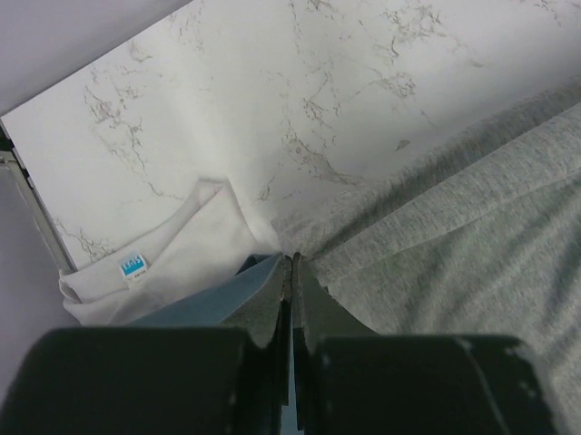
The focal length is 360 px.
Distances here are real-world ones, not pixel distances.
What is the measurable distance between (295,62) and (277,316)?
0.233 metres

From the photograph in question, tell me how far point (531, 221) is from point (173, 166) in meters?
0.273

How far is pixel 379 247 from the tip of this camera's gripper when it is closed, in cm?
4.1

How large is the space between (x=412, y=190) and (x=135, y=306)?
0.236 meters

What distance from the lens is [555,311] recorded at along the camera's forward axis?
0.841 ft

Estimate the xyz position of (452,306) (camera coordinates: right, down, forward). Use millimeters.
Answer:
(116, 65, 263)

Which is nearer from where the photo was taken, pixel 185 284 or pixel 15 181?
pixel 185 284

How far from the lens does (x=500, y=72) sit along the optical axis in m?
0.252

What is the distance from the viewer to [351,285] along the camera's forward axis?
265 millimetres

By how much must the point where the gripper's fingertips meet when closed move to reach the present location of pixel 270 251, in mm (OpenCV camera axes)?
(-19, 7, 135)

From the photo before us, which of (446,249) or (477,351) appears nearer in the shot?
(477,351)

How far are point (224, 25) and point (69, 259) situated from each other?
0.248 metres

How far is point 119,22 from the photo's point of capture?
0.270 metres

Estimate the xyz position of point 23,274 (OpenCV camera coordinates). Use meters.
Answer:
(-0.248, 0.050, 0.319)

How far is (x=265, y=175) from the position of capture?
11.02 inches

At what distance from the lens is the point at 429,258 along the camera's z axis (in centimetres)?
25.9

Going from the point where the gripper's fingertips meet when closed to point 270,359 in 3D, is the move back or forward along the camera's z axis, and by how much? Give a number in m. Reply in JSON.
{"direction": "back", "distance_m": 0.106}

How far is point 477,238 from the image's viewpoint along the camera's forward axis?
0.833ft

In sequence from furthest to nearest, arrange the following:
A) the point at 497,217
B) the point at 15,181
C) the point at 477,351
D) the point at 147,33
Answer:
the point at 15,181
the point at 147,33
the point at 497,217
the point at 477,351

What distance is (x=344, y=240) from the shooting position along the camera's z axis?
0.164 metres

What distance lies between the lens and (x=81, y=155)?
296mm

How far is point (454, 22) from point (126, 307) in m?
0.334

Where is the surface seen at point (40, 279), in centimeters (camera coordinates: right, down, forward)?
(-24.1, 5.7, 33.2)

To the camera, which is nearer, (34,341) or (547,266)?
(547,266)

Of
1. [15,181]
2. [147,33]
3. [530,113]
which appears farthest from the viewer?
[15,181]

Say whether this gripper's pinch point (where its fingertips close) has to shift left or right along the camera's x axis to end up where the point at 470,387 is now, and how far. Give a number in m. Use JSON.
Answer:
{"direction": "right", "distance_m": 0.017}

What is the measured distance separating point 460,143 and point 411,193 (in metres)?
0.044
